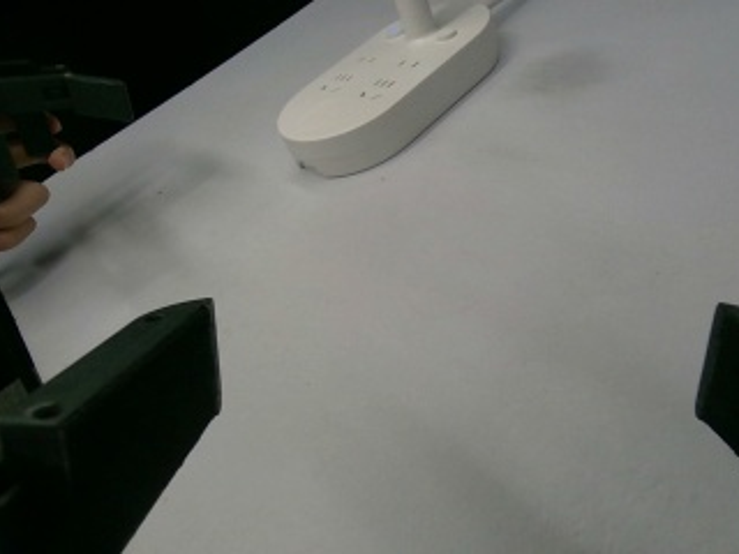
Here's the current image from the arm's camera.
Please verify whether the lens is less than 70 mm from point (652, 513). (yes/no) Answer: No.
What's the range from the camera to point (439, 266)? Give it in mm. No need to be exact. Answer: 240 mm.
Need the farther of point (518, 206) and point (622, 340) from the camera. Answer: Point (518, 206).
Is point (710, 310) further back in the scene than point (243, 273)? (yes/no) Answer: No.
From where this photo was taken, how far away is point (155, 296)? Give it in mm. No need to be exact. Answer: 318 mm.
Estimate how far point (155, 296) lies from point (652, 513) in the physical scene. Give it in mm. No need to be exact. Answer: 284 mm.
